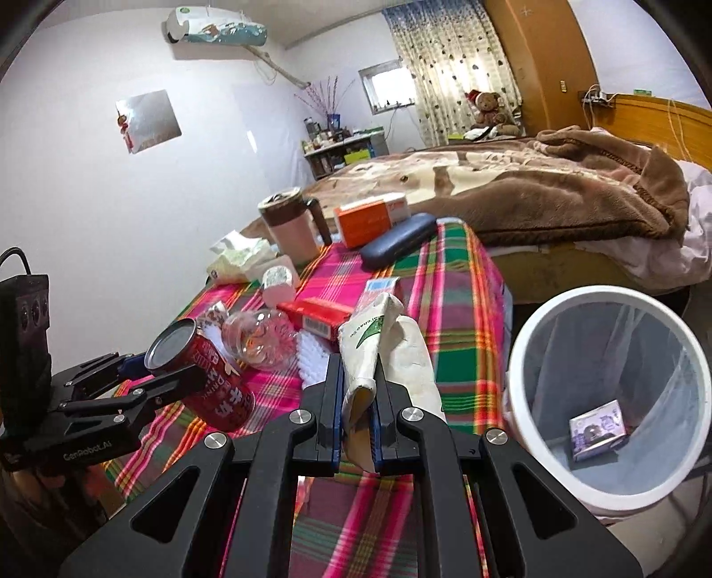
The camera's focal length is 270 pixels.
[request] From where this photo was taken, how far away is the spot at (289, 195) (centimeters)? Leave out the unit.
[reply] 45.7
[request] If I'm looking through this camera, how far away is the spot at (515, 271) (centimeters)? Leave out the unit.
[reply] 57.2
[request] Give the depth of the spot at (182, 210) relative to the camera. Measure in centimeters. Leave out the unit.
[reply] 137.6
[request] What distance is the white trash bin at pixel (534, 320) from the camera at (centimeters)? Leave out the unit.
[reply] 22.3
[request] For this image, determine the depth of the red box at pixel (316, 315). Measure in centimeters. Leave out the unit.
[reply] 28.5
